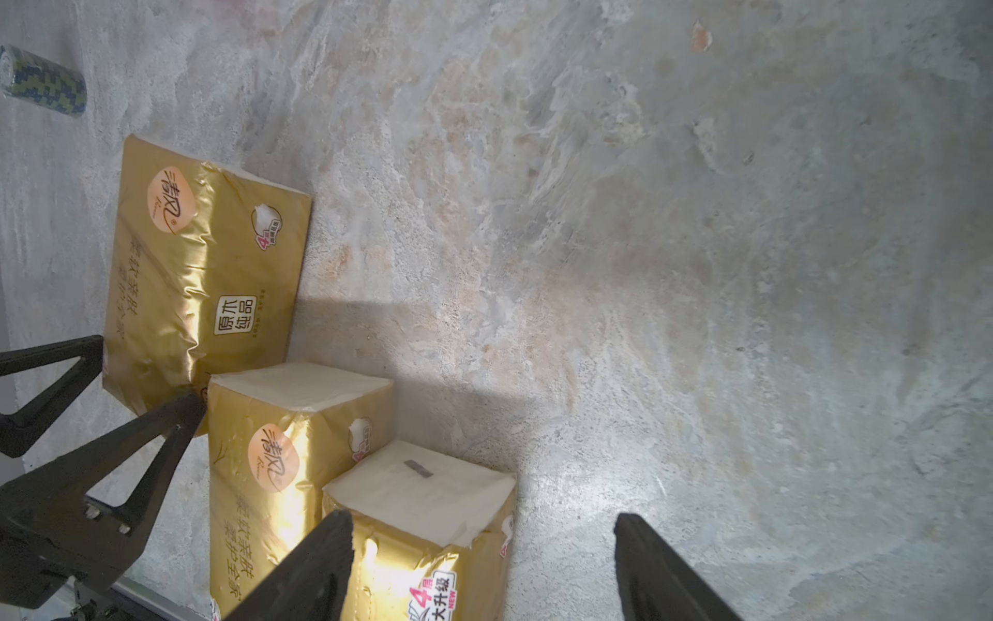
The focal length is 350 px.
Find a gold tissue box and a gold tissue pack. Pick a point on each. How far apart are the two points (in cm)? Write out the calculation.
Gold tissue box: at (298, 417), depth ~ 16.7 cm
Gold tissue pack: at (212, 227), depth ~ 19.6 cm
Difference in the image plane ~ 11.3 cm
Depth difference = 19.6 - 16.7 = 2.9 cm
Total distance = sqrt(difference in the image plane**2 + depth difference**2) = sqrt(11.3**2 + 2.9**2) = 11.7 cm
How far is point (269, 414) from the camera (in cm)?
17.2
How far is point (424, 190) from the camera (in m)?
0.21
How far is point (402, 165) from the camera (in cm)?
21.7
